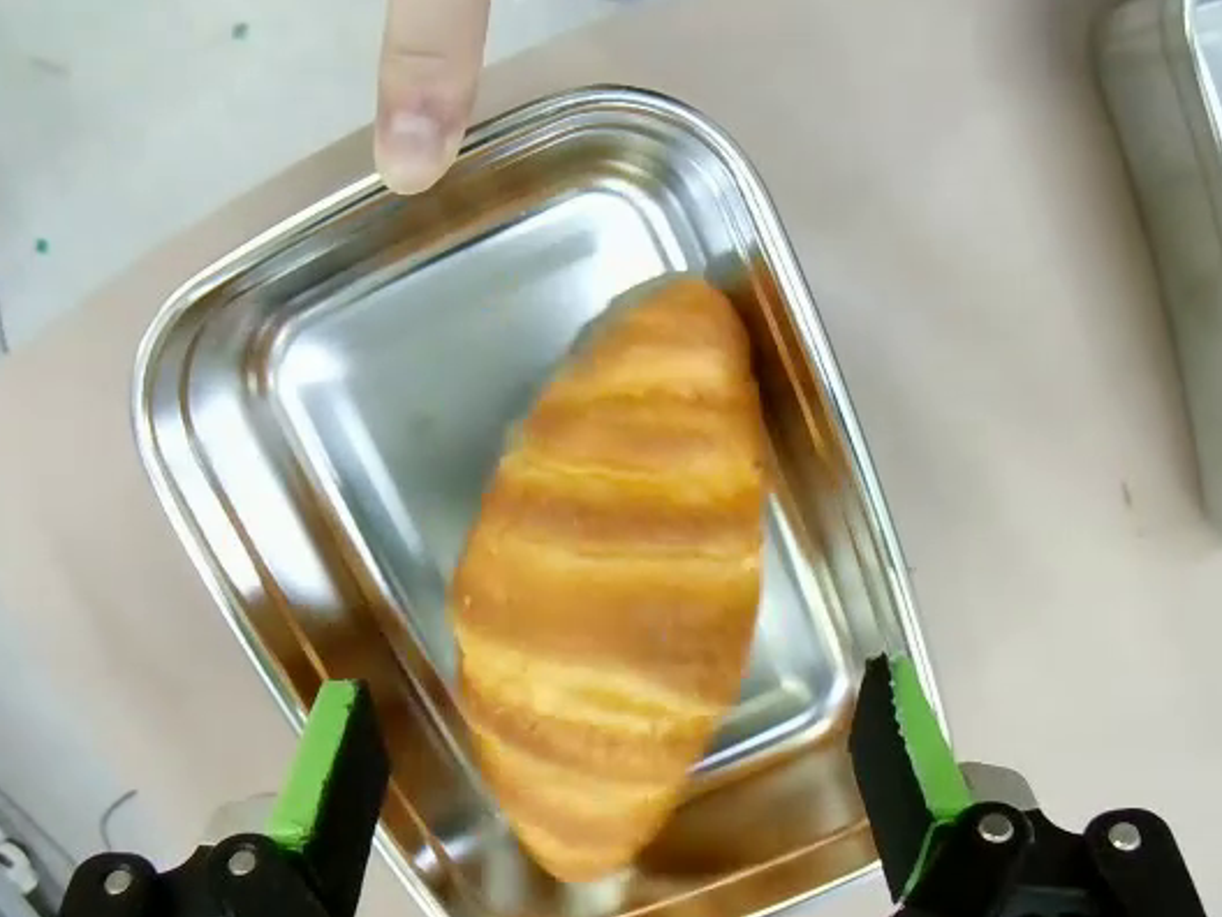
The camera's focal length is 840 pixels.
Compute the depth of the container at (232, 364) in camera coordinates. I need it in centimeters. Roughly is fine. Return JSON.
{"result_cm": 18}
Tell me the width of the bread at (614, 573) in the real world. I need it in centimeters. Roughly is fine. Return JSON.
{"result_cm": 6}
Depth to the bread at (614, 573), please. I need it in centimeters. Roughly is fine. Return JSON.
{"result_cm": 17}
